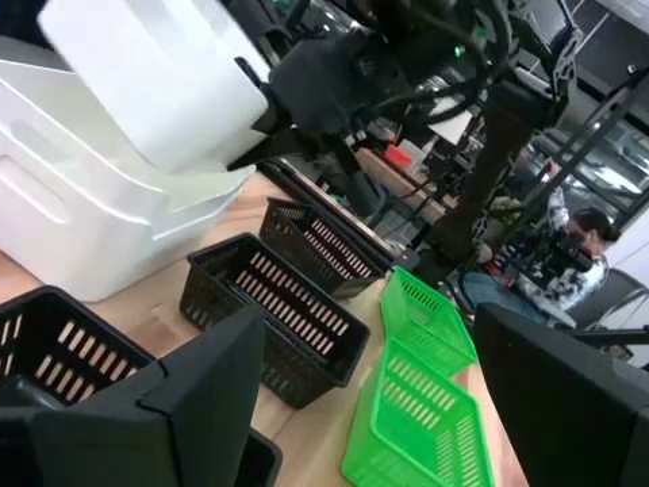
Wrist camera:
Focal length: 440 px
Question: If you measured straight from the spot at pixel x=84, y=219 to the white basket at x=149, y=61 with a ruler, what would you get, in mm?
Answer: 104

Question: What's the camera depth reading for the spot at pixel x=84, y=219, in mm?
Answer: 273

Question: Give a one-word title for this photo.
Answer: Robotics

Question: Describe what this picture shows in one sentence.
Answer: A black robot arm holds a white plastic container over a white bin on a wooden table, with black and green slotted baskets nearby and a person sitting in the cluttered room behind.

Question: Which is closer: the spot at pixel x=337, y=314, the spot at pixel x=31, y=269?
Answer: spot at pixel x=31, y=269

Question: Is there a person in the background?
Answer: Yes, someone in a patterned top is sitting in the background on the right.

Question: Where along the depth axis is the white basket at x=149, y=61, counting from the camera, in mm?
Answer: 254

